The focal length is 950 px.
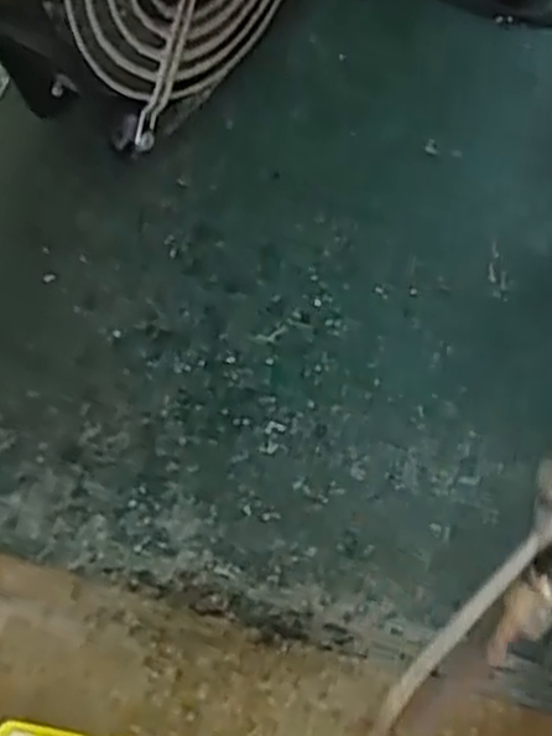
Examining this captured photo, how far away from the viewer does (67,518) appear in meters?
0.33

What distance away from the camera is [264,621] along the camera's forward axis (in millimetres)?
312

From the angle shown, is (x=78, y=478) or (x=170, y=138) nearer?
(x=78, y=478)

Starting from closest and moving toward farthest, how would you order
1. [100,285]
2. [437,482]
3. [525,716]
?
[525,716] → [437,482] → [100,285]

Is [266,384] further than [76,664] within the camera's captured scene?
Yes

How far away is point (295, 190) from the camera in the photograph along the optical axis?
370mm

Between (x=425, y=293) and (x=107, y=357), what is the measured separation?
0.12m

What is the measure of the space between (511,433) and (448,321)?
4.8 cm

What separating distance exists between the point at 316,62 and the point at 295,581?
0.686 feet

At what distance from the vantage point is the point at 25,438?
346mm

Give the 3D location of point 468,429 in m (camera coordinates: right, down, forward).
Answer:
(0.067, 0.021, 0.329)

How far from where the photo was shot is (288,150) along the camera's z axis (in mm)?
377

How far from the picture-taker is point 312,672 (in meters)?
0.30

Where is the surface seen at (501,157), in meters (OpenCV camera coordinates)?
(0.090, -0.083, 0.368)

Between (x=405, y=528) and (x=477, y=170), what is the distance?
0.475ft

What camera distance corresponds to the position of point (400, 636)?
30.5 cm

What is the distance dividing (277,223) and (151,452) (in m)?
0.10

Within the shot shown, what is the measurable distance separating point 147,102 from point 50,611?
18.1 centimetres

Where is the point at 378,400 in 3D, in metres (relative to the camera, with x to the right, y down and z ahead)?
(0.037, 0.011, 0.337)

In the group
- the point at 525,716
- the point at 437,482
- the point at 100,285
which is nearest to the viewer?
the point at 525,716

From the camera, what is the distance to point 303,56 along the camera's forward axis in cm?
39.0

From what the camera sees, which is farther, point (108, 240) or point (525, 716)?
point (108, 240)

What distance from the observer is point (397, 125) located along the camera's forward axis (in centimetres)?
37.9
